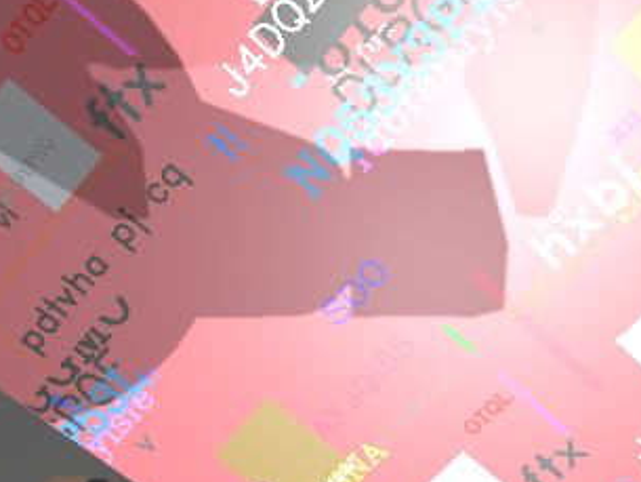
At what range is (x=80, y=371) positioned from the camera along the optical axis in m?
0.167

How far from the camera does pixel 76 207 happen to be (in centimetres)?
15.9

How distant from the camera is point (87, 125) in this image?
155 millimetres

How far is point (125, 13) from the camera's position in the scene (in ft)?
0.491

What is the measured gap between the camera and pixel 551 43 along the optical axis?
147 millimetres

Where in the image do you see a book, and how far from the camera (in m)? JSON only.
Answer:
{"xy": [354, 177], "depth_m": 0.155}

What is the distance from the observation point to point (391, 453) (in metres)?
0.170
